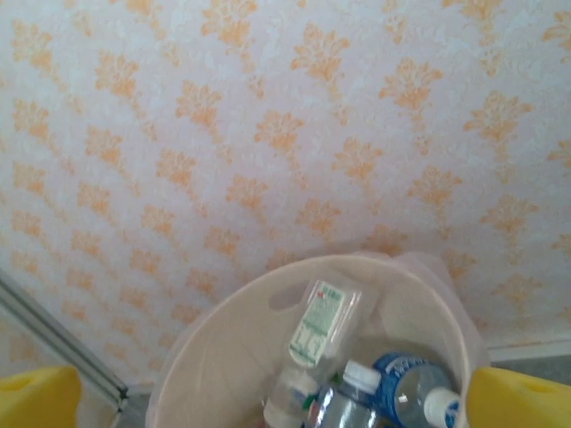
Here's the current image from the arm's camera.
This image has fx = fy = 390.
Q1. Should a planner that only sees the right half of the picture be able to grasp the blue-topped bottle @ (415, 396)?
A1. yes

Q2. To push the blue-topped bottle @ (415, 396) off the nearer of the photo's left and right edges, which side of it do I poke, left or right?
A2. left

